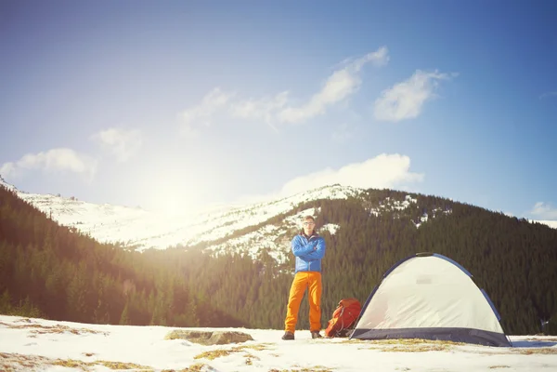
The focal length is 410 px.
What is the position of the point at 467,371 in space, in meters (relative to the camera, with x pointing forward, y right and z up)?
(5.21, 2.42, -2.37)

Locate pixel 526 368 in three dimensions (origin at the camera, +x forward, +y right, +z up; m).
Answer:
(5.41, 3.30, -2.43)

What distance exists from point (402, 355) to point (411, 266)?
176 inches

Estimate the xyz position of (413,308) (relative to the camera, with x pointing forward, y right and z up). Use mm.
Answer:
(10391, 3450, -3118)

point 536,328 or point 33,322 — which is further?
point 536,328

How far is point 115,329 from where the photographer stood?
9781 millimetres

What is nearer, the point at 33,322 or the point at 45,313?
the point at 33,322

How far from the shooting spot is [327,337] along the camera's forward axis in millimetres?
10953

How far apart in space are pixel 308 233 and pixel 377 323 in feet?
9.33

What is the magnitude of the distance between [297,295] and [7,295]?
11725 millimetres

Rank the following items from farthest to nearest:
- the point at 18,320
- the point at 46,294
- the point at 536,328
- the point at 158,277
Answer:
the point at 536,328 > the point at 158,277 > the point at 46,294 > the point at 18,320

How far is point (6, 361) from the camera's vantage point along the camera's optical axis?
457 centimetres

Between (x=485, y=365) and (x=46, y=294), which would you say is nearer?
(x=485, y=365)

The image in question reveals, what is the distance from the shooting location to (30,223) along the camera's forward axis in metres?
21.1

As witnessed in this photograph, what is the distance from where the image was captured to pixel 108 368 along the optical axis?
5105 millimetres

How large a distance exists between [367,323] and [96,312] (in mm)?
15977

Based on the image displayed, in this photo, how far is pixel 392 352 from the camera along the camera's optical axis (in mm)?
7266

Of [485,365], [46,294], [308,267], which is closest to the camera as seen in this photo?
[485,365]

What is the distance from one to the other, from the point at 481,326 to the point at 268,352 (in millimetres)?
5369

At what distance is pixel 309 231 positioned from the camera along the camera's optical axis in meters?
10.7

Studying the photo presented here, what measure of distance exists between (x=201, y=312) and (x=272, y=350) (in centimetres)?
2530

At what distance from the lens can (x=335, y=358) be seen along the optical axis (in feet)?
21.7

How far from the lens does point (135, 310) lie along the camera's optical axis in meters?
24.8
